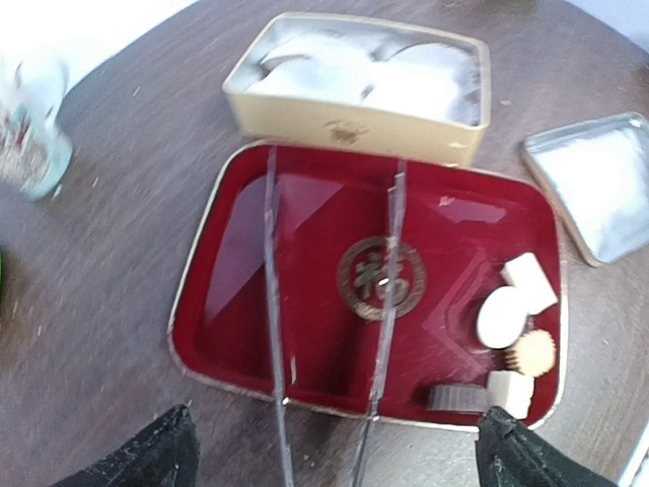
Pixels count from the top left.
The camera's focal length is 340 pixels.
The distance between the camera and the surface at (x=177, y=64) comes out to 32.1 cm.
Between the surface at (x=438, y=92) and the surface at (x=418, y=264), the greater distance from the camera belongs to the surface at (x=438, y=92).
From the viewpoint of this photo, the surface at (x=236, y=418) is 18.4 cm away.
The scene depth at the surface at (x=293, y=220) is 23.1 cm.
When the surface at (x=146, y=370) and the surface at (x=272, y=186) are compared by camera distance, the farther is the surface at (x=272, y=186).
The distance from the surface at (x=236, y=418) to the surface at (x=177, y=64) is 36.3 cm.
